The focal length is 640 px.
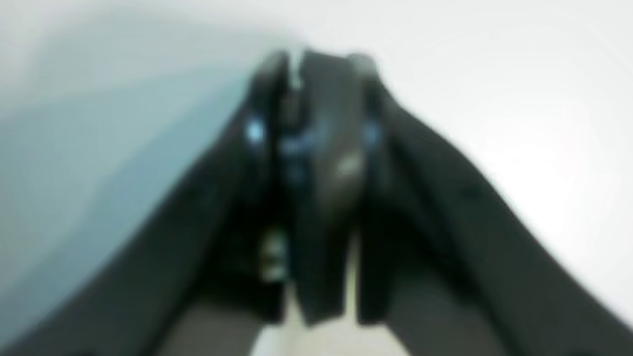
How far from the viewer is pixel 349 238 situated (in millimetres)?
96

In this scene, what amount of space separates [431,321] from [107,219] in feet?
0.214

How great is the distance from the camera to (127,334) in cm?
6.4

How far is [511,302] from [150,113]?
76 millimetres

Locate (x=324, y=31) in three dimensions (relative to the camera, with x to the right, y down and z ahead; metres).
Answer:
(0.002, -0.028, 0.119)

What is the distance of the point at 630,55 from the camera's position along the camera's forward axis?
0.441 ft

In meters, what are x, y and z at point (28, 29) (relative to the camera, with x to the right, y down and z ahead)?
(-0.050, -0.026, 0.111)

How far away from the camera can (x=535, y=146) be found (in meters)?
0.133

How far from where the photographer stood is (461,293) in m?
0.072

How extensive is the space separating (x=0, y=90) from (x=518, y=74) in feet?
0.320

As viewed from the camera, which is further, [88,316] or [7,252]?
[7,252]

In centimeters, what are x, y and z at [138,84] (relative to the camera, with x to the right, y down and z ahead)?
(-3.2, -1.7, 11.6)

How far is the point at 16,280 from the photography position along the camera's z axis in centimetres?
11.9

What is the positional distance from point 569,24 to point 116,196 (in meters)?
0.096

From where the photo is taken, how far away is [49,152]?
0.116m

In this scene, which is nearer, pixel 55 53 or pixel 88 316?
pixel 88 316

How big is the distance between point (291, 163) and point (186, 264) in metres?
0.026

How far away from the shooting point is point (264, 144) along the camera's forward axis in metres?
0.095

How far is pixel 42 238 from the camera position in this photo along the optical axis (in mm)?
118

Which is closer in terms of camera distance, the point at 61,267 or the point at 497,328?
the point at 497,328

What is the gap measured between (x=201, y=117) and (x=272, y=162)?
0.093ft
